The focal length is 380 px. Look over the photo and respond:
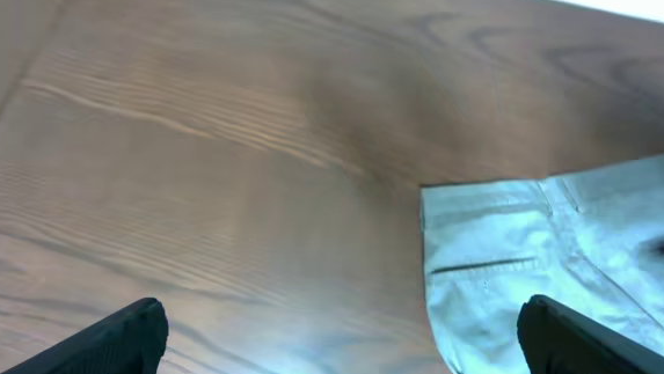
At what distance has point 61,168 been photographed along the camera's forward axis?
0.496 m

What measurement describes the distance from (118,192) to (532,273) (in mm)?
523

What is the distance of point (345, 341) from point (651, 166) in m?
0.455

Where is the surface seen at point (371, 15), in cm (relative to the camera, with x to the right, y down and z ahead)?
(5.9, -25.4, 55.0)

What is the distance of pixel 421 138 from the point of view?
1.624 ft

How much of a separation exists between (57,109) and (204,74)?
0.203 meters

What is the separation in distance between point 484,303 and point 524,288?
5.2 cm

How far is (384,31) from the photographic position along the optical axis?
0.542 metres

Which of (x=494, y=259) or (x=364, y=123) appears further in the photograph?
(x=364, y=123)

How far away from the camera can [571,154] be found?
48.3 centimetres

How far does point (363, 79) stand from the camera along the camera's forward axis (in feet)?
1.711

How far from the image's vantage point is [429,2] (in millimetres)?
554

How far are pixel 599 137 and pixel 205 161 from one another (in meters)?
0.524

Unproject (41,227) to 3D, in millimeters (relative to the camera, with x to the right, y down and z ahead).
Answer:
(-361, 50, 475)

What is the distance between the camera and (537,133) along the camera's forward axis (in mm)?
493

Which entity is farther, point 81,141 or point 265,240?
point 81,141

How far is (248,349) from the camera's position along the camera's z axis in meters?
0.430

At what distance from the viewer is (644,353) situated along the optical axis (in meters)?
0.063

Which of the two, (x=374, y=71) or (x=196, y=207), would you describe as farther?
(x=374, y=71)

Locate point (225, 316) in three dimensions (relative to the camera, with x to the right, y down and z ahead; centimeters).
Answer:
(-12.3, 15.0, 44.1)

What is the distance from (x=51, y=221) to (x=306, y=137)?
33.5cm
